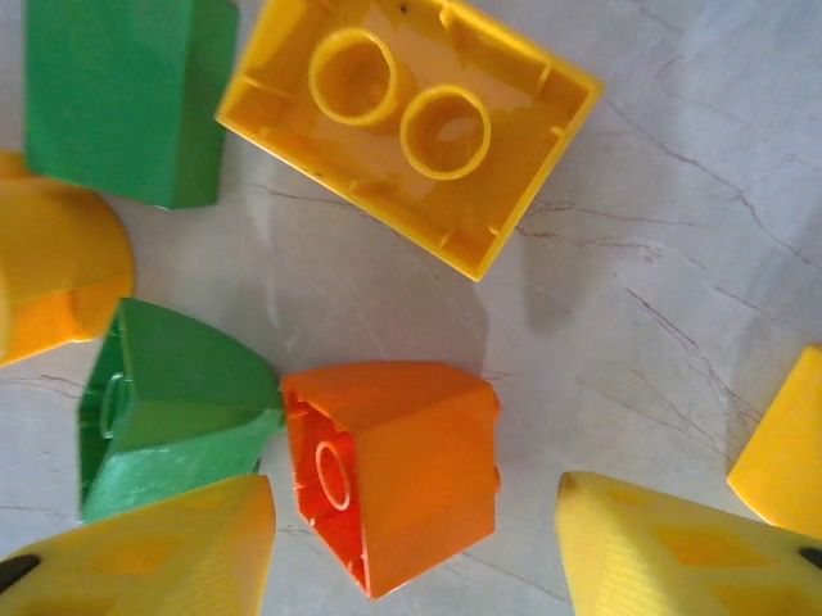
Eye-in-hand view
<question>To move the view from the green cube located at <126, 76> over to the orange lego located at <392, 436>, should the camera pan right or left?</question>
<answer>right</answer>
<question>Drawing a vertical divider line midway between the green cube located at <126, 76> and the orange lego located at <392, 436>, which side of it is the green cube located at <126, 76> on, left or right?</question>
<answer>left</answer>
